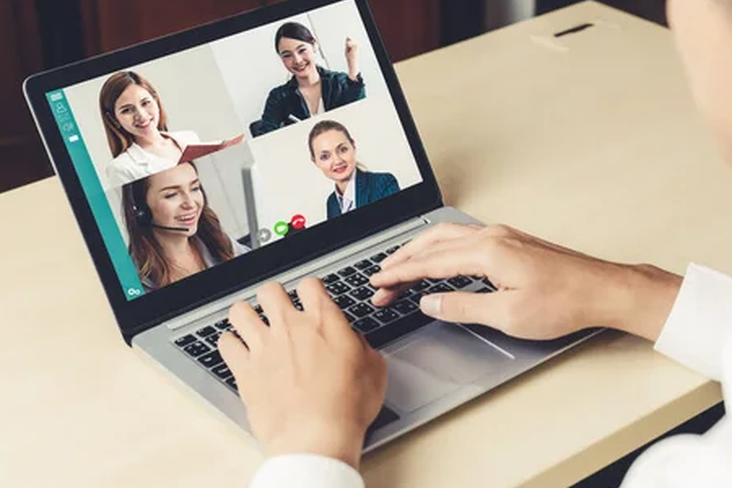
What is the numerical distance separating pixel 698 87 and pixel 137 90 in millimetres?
495

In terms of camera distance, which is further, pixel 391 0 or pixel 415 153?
pixel 391 0

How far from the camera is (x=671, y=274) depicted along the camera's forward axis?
0.96m

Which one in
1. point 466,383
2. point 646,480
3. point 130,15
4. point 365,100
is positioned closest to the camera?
point 646,480

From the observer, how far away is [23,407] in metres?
0.89

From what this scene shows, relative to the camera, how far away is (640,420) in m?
0.85

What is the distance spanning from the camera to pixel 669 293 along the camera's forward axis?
93 centimetres

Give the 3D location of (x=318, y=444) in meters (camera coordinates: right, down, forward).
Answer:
(-0.03, 0.14, 0.78)

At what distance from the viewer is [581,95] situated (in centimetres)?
135

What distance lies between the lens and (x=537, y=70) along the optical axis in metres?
1.41

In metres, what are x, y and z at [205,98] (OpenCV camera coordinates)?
(-0.14, -0.13, 1.02)

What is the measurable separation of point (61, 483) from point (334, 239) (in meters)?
0.36

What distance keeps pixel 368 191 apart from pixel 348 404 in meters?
0.31

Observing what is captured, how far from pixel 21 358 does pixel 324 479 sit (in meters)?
0.32

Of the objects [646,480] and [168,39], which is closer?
[646,480]

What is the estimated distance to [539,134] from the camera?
1274 mm

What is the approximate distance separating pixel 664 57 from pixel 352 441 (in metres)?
0.83

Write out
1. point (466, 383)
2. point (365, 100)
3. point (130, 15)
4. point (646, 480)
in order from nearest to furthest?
point (646, 480) < point (466, 383) < point (365, 100) < point (130, 15)

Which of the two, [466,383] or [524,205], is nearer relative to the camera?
[466,383]

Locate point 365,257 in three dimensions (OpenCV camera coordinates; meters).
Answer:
(0.00, 0.01, 1.04)

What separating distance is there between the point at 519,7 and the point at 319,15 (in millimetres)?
1889

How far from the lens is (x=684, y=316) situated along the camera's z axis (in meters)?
0.91

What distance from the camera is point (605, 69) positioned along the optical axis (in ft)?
4.64
